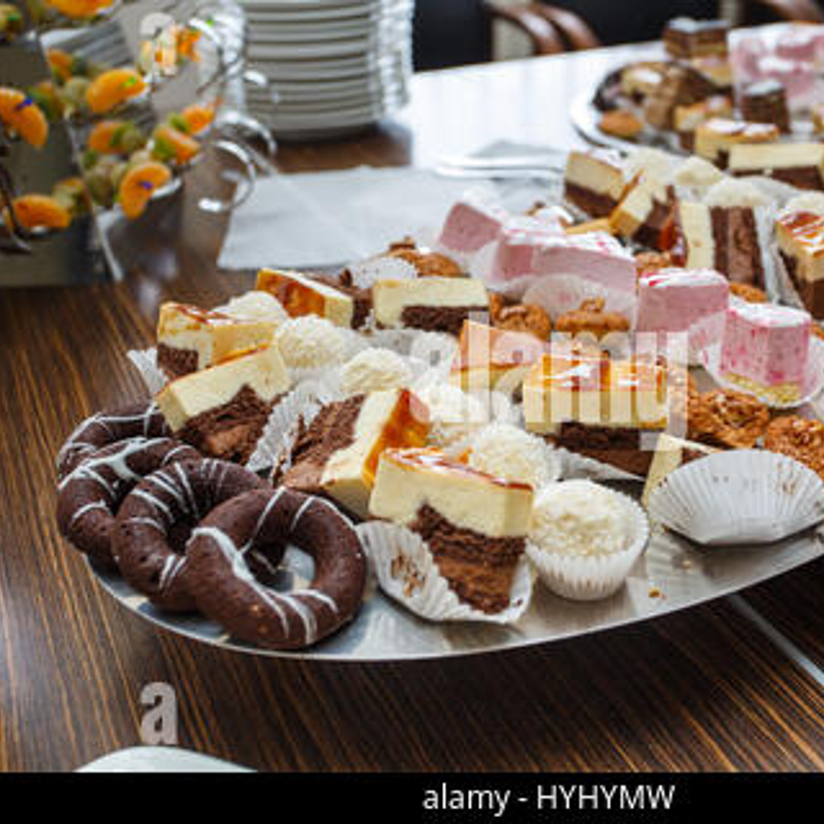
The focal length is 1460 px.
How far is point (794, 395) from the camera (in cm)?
71.0
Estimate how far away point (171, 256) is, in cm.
94.5
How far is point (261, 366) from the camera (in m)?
0.671
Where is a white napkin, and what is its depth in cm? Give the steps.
Pixel: (354, 212)
Opposite edges: (225, 240), (557, 186)
Size in the image = √((557 − 225)² + (240 − 186)²) = 336 px
Actual size ≈ 23.0 cm
Depth = focal length × actual size / size in the image = 1460 × 23.0 / 336 = 99.9 cm
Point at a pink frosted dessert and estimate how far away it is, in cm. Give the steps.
Pixel: (766, 351)
Opposite edges: (740, 302), (789, 402)
Size in the image = √((789 − 740)² + (402 − 302)²) = 111 px
Actual size ≈ 5.4 cm
Depth = focal length × actual size / size in the image = 1460 × 5.4 / 111 = 71.0 cm
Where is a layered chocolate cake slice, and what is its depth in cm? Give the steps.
Pixel: (457, 521)
Opposite edges: (384, 451), (513, 575)
Size in the image = √((513 − 384)² + (575 − 451)²) = 179 px
Actual size ≈ 7.0 cm
Depth = focal length × actual size / size in the image = 1460 × 7.0 / 179 = 57.1 cm
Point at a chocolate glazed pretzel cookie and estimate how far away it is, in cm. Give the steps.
Pixel: (253, 596)
Opposite edges: (186, 554), (361, 583)
Size in the image = √((361 − 186)² + (583 − 554)²) = 177 px
Actual size ≈ 6.8 cm
Depth = focal length × actual size / size in the image = 1460 × 6.8 / 177 = 56.1 cm
